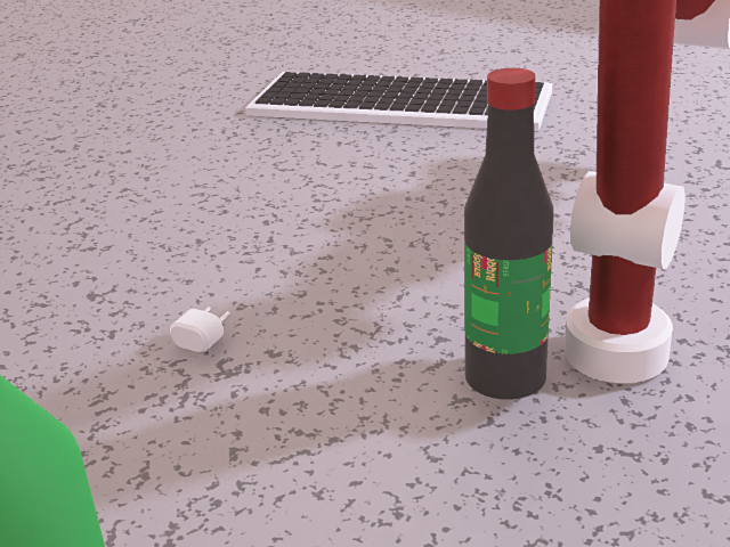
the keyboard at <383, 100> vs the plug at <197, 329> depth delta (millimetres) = 428
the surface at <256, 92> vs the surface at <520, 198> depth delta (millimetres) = 660
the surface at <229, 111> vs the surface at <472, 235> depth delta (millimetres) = 585
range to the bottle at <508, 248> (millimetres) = 649
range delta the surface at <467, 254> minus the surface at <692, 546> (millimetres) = 94
